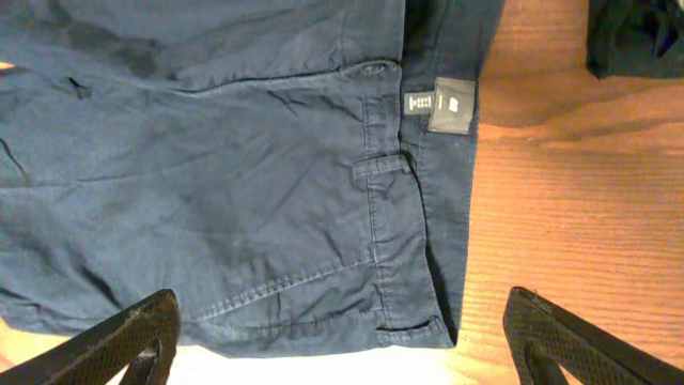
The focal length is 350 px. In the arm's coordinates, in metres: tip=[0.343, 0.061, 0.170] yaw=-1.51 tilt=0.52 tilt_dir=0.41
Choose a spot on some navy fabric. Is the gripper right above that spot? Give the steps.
Navy fabric: at (224, 175)
Going straight down, the gripper lands at: (384, 248)
Error right in the image ≈ -0.137 m
Error up in the image ≈ 0.058 m
Image right, in the arm's axes = (cos(yaw), sin(yaw)) = (cos(-1.51), sin(-1.51)) = (0.061, -0.998)
Image up, in the arm's axes = (-sin(yaw), cos(yaw)) = (0.998, 0.061)
Move = error right · image right + error up · image up = -0.137 · (0.061, -0.998) + 0.058 · (0.998, 0.061) = (0.050, 0.140) m
Target = tip + move = (0.343, 0.061) + (0.050, 0.140) = (0.393, 0.201) m
Distance to move = √(0.050² + 0.140²) = 0.149 m
Lined up (within 0.02 m)? 0.149 ≥ 0.02, so no
